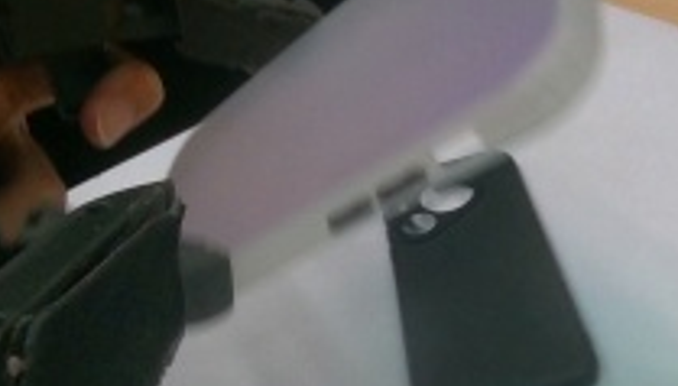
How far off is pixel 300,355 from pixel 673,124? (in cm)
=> 24.1 cm.
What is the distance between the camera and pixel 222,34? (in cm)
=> 19.5 cm.
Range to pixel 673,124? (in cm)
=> 38.2 cm.
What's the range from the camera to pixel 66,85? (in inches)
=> 8.2 in.
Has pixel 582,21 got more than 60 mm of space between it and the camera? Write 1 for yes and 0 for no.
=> 1
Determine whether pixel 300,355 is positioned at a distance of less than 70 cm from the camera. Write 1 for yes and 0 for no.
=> 1
